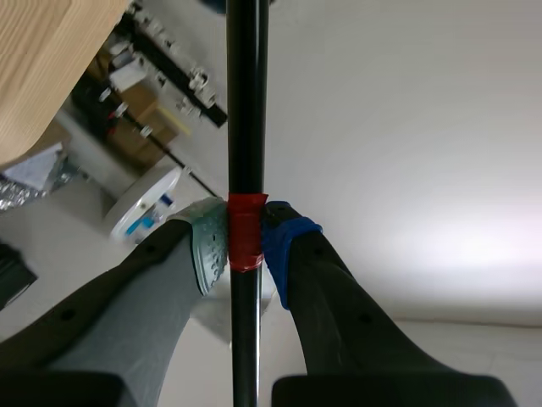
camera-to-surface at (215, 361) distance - 2.24m
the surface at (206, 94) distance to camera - 1.59m
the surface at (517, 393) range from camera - 1.50m
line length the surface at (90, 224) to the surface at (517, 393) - 2.44m
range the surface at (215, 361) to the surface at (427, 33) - 2.21m
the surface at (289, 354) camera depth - 2.51m
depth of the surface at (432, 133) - 1.23m
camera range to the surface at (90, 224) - 2.03m
